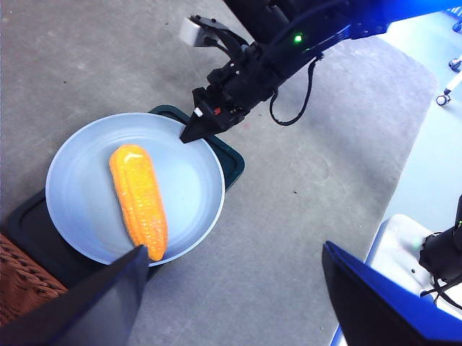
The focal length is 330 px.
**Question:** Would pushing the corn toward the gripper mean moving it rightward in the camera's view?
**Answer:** Yes

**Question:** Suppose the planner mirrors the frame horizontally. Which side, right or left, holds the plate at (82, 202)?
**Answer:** Right

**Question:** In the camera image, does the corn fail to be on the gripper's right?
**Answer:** Yes

